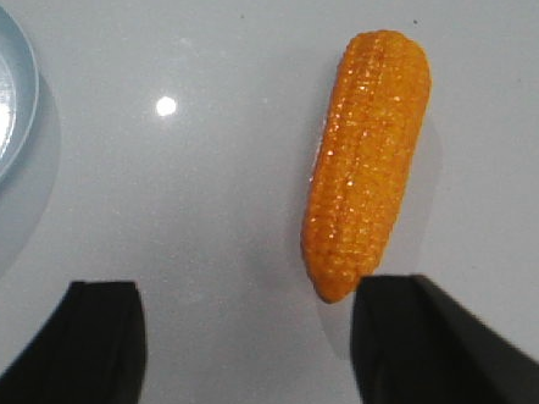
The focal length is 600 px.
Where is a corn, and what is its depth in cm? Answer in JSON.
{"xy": [382, 83], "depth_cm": 27.6}
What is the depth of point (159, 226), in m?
0.301
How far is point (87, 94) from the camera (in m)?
0.338
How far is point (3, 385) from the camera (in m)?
0.085
